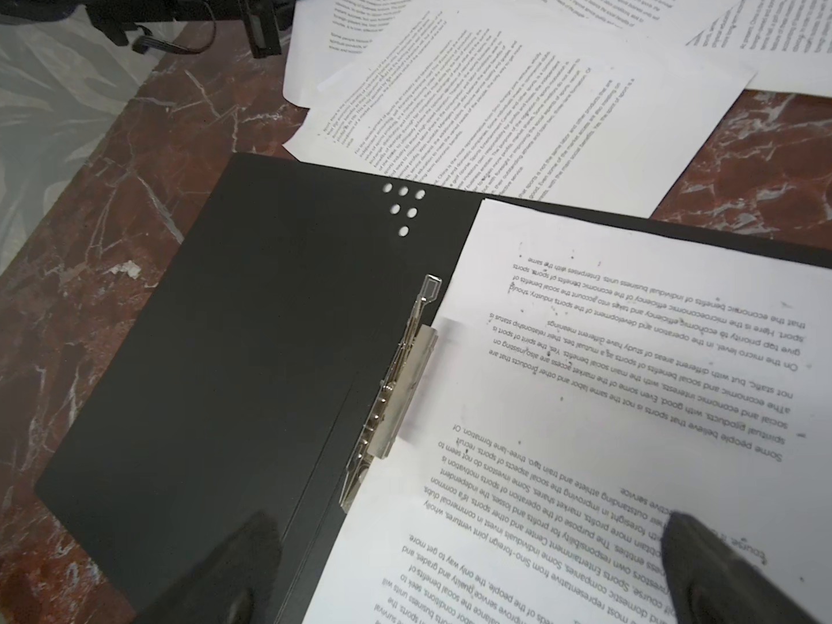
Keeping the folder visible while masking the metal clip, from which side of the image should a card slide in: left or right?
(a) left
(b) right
b
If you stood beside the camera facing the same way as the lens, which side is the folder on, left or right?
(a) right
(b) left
b
